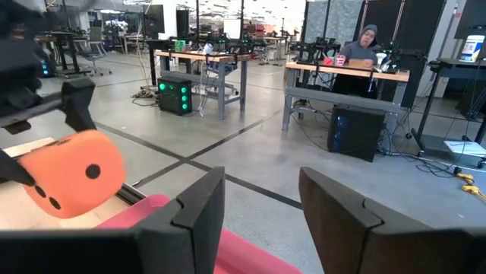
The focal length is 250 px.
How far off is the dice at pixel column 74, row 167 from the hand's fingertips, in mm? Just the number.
261
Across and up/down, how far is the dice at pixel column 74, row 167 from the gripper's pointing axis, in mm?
200 to the left / 75 down
